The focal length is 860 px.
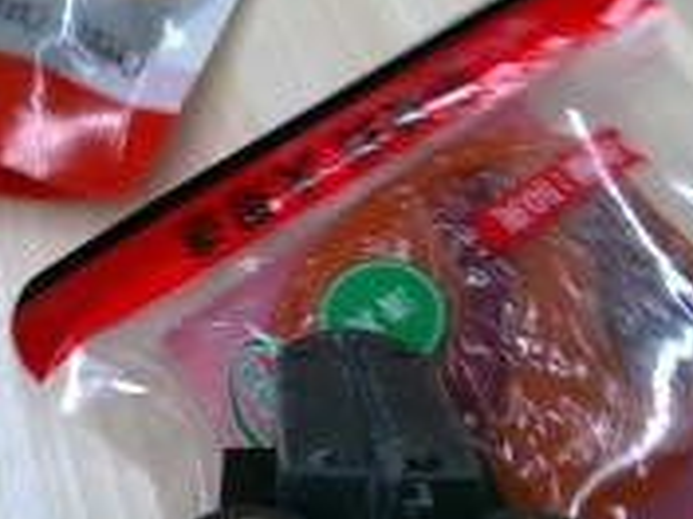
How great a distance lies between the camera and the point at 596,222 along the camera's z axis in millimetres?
131

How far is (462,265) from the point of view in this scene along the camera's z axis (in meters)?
0.129

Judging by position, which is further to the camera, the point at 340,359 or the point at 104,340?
the point at 104,340

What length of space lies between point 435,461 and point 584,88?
99mm

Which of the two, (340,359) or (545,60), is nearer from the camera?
(340,359)

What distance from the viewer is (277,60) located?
0.167m

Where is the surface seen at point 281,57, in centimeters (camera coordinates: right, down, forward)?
(-1.3, -3.8, 16.7)

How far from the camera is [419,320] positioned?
119 millimetres

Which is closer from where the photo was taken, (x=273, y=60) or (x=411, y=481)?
(x=411, y=481)

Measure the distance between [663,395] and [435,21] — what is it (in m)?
0.084

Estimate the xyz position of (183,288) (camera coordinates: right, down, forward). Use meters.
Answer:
(-0.028, 0.005, 0.142)

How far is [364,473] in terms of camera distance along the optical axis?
0.243ft

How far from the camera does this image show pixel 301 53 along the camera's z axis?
16.8 centimetres

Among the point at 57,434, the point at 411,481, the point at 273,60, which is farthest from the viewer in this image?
the point at 273,60

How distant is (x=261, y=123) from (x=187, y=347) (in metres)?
0.046

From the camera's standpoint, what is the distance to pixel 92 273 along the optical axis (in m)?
0.145

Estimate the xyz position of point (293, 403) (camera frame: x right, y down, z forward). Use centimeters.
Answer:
(-0.6, 1.5, 8.6)

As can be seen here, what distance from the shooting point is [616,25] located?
0.157 meters

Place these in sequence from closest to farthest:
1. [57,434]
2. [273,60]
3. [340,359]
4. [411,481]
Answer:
[411,481]
[340,359]
[57,434]
[273,60]

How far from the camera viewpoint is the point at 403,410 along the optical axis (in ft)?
0.278

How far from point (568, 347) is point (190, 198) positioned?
0.067m

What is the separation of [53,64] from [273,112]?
40 mm

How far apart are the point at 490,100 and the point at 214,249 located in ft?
0.171
